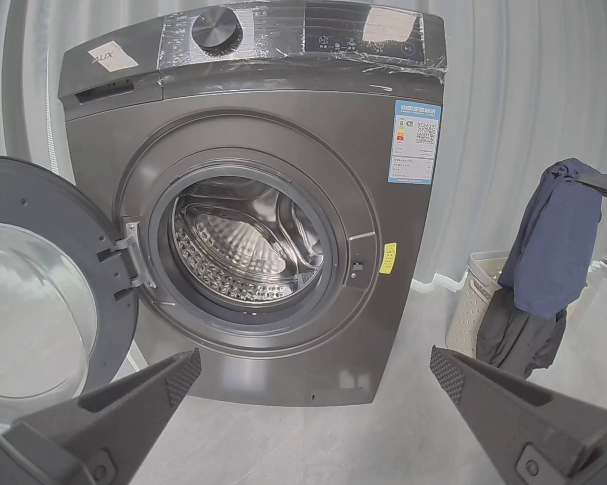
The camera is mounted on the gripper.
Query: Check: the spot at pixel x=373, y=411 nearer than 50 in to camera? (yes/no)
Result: yes
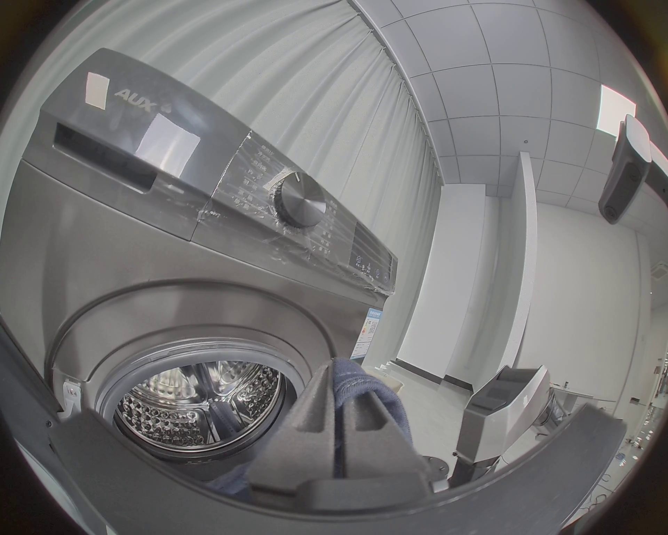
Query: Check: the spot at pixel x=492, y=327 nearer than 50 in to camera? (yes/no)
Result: no
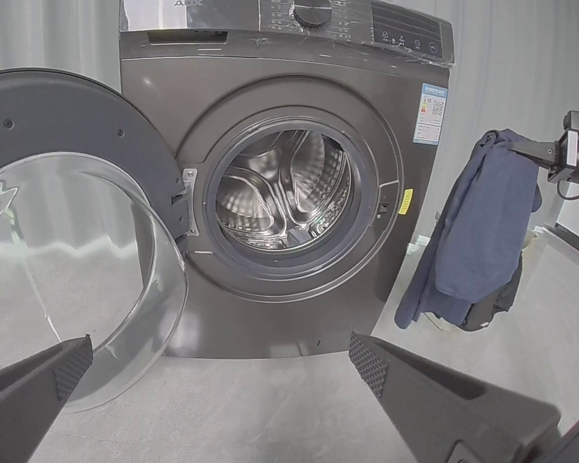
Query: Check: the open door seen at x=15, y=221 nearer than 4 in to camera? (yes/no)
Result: no
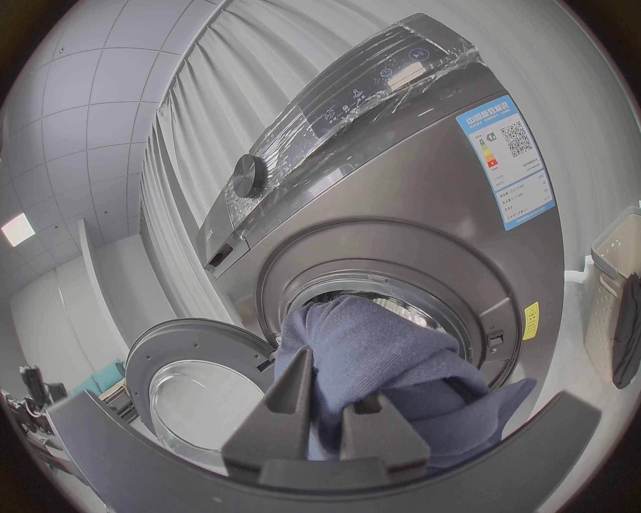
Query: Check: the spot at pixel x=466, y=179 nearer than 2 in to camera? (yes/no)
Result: no
